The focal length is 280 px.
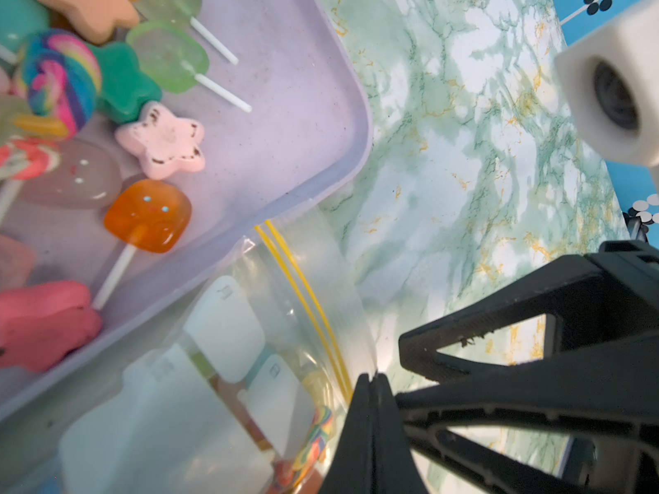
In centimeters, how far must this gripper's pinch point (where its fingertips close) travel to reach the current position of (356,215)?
7.9

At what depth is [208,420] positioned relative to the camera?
3.24 inches

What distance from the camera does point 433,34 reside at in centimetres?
18.4

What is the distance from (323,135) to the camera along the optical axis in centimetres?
13.7

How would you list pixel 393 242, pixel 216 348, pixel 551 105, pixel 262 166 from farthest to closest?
pixel 551 105 → pixel 393 242 → pixel 262 166 → pixel 216 348

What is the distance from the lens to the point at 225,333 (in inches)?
3.58

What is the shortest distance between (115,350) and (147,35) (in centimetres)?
10.0

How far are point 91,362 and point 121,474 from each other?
0.041 m

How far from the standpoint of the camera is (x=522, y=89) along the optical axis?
23.6 cm

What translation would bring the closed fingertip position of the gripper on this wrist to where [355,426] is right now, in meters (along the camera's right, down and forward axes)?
(-0.007, -0.006, -0.029)

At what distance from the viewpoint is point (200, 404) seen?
82 mm

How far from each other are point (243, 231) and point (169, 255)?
2.6cm

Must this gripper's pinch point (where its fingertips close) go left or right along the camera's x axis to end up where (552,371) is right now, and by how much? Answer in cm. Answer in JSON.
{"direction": "right", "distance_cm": 4.5}

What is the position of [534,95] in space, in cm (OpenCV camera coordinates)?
(20.6, -14.3, 24.7)

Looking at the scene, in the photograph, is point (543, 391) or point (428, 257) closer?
point (543, 391)

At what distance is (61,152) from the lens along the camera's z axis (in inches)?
3.55

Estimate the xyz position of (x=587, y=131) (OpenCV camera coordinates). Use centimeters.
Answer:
(7.2, -3.0, 6.7)

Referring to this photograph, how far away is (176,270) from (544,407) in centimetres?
11.9

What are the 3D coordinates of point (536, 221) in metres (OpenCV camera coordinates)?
(0.189, -0.022, 0.229)

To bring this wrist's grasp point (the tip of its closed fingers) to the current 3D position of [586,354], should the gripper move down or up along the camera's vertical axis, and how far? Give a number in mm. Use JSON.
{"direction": "up", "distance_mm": 19}

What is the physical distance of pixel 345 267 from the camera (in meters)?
0.142

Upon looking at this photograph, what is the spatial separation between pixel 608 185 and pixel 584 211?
0.104 metres

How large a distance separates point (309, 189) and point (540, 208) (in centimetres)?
23.3

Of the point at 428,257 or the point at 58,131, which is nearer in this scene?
the point at 58,131

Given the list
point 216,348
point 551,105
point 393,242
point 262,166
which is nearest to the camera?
point 216,348

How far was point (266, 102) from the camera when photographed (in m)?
0.126

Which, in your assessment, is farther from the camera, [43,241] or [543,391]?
[43,241]
